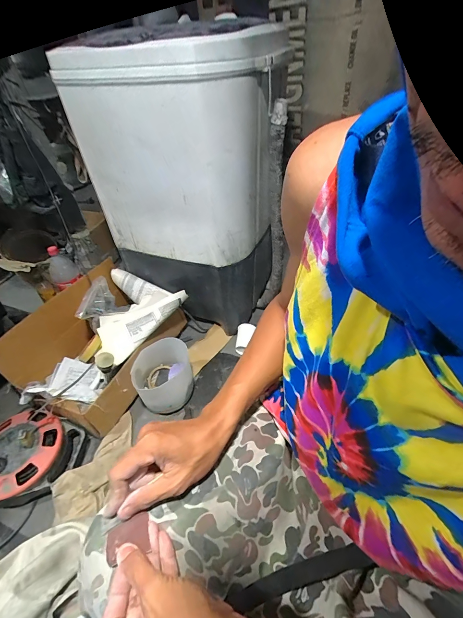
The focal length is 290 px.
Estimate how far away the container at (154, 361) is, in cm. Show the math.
Endpoints: (163, 338), (163, 414)
Real size: about 21.8 cm
Size in the image = 414 - 338 = 76 px
Depth = focal length * real size / size in the image = 290 * 21.8 / 76 = 83.2 cm
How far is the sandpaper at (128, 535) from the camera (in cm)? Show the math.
Endpoints: (146, 512), (109, 566)
Real size: about 6.9 cm
Size in the image = sqrt((146 - 109)^2 + (566 - 512)^2) = 65 px
Depth = focal length * real size / size in the image = 290 * 6.9 / 65 = 30.8 cm
